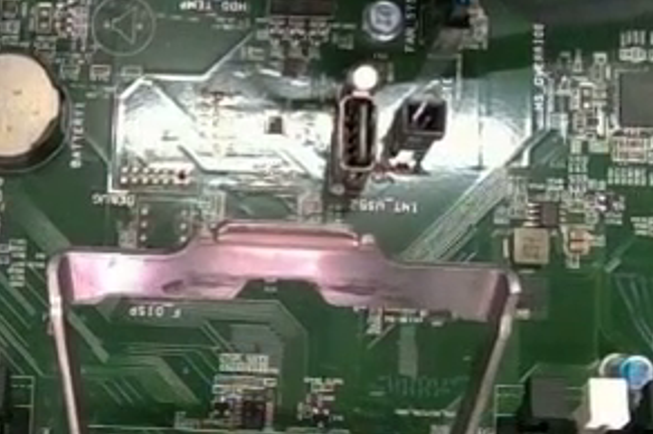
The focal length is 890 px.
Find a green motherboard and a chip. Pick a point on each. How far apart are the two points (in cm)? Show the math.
Green motherboard: pixel (578, 171), depth: about 17.0 cm
Chip: pixel (647, 92), depth: about 17.1 cm
Offset across the image: about 2.1 cm
Depth offset = 17.1 - 17.0 = 0.1 cm
Distance = sqrt(offset across the image^2 + depth offset^2) = sqrt(2.1^2 + 0.1^2) = 2.1 cm
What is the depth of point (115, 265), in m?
0.114
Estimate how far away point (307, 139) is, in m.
0.170
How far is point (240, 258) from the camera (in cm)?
11.2
